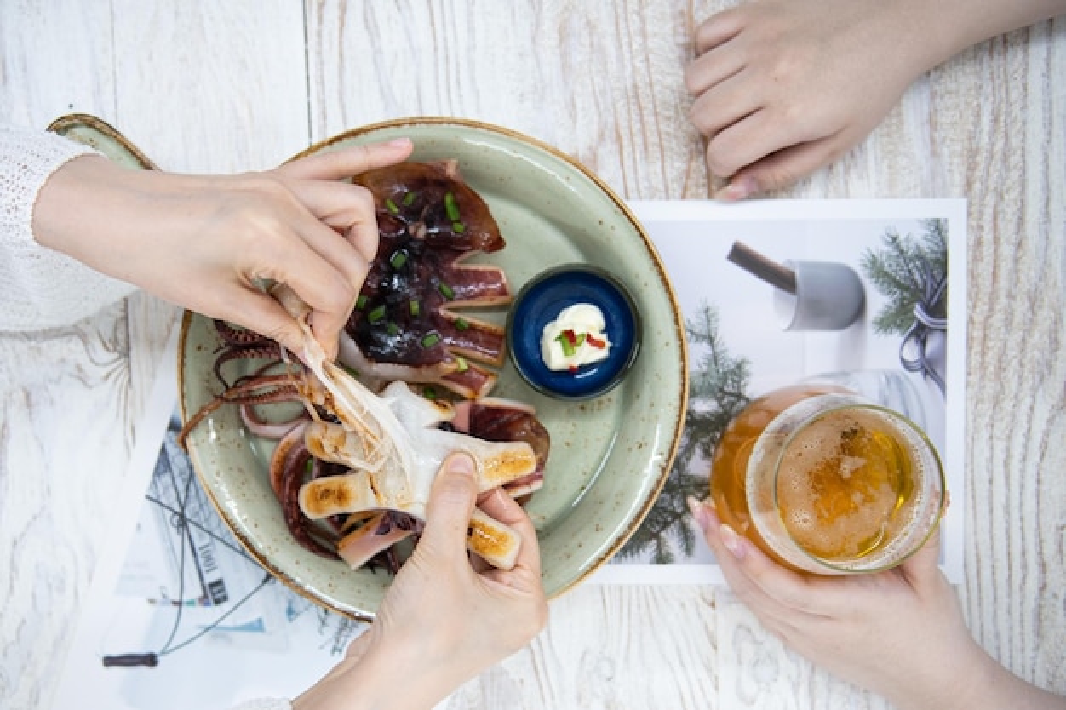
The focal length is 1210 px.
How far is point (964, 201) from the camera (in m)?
0.666
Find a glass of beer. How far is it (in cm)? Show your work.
Pixel: (828, 480)
Edge pixels: (714, 453), (942, 508)
Span in pixels = √((942 − 714)² + (508 − 453)²) = 235 px
True span ≈ 11.3 cm
Distance = focal length × true span ÷ span in pixels = 1210 × 11.3 ÷ 235 = 58.2 cm
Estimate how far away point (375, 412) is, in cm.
59.3
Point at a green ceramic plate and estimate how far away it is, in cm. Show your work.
Pixel: (581, 433)
Edge pixels: (251, 552), (653, 252)
Span in pixels = √((653 − 251)² + (552 − 252)²) = 502 px
True span ≈ 25.6 cm
Distance = focal length × true span ÷ span in pixels = 1210 × 25.6 ÷ 502 = 61.7 cm
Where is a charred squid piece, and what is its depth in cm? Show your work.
Pixel: (429, 283)
Edge pixels: (426, 164), (431, 382)
Span in pixels = √((431 − 426)² + (382 − 164)²) = 218 px
True span ≈ 11.3 cm
Distance = focal length × true span ÷ span in pixels = 1210 × 11.3 ÷ 218 = 62.7 cm
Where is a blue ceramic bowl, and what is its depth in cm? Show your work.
Pixel: (549, 309)
Edge pixels: (569, 399), (576, 264)
Span in pixels = √((576 − 569)² + (399 − 264)²) = 135 px
True span ≈ 7.0 cm
Distance = focal length × true span ÷ span in pixels = 1210 × 7.0 ÷ 135 = 62.7 cm
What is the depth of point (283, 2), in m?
0.663
